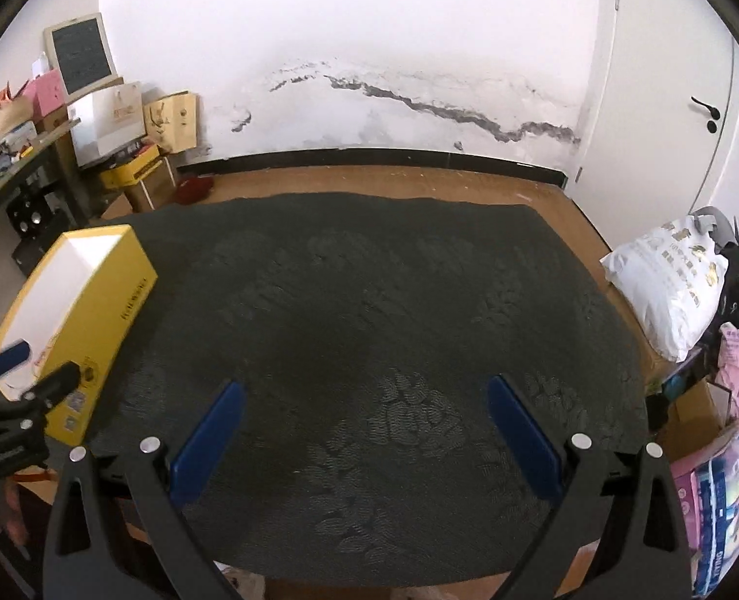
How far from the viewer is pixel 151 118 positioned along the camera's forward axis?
1.111 m

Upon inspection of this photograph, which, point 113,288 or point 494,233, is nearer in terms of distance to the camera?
point 113,288

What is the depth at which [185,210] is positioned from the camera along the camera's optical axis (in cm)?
52.9

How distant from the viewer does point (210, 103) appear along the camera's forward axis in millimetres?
1232

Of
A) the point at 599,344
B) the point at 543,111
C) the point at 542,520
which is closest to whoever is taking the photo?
the point at 542,520

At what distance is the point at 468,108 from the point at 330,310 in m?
1.528

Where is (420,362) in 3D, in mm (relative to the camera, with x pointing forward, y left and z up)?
(324, -56, -69)

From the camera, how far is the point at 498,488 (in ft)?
0.750

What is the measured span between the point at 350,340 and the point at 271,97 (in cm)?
153.9

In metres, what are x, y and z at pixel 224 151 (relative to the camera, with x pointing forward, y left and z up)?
(1.488, 0.867, 0.887)

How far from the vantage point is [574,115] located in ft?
4.006

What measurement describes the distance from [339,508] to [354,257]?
0.324 m

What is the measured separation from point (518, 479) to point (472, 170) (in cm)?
171.4

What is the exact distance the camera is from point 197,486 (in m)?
0.065

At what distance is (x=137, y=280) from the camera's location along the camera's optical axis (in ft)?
1.146

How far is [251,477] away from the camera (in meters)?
0.235

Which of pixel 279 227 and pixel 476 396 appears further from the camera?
pixel 279 227
